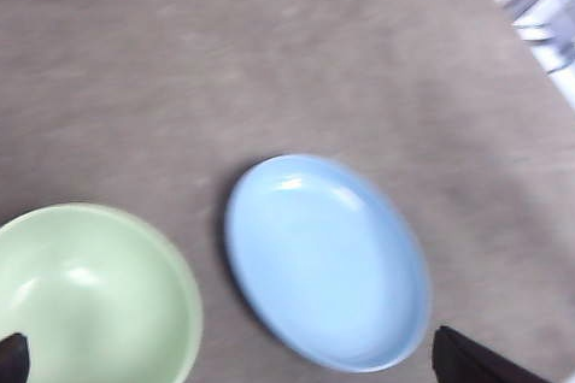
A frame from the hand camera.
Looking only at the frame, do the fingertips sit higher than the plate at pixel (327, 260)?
No

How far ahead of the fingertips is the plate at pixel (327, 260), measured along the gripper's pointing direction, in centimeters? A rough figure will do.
34 cm

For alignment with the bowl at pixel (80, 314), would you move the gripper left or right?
Left

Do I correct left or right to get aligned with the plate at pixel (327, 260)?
Right

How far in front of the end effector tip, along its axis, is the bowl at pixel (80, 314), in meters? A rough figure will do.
0.21 m

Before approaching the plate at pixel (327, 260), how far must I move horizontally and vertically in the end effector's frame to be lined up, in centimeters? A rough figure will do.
Right by 8 cm and down by 14 cm

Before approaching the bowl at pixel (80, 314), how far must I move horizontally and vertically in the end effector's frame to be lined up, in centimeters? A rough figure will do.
Left by 10 cm and down by 12 cm

